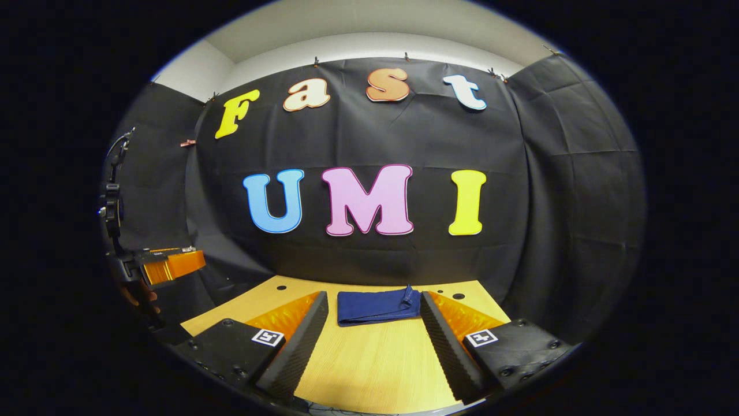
[request] Check: point 331,229 nearer than 2000 millimetres to camera?
[reply] Yep
[request] What distance separates point 238,238 from point 284,174? Roughly is fine. Answer in a sentence.
[reply] The direct distance between point 238,238 and point 284,174 works out to 476 millimetres.
[request] Identify whichever of point 308,103 and point 446,280 lies farther from the camera. Answer in a sentence.
[reply] Of the two, point 308,103 and point 446,280, the farther is point 446,280.
[request] How far off is point 493,205 from point 331,229? Roughly is fine. Answer in a sentence.
[reply] Measured point to point, point 331,229 and point 493,205 are 676 millimetres apart.
[request] how far away is point 493,205 from the camera in this shot
Roughly is fine. Answer in a sentence.
[reply] Along the camera's viewing axis, point 493,205 is 642 millimetres out.
[request] What's the depth to point 238,238? Roughly is fine. Answer in a sentence.
[reply] The range from the camera to point 238,238 is 771 millimetres.
[request] Can you tell how far point 429,189 is from the camera? Roughly is fine. Answer in a sentence.
[reply] Relative to the camera, point 429,189 sits at a depth of 656 millimetres.
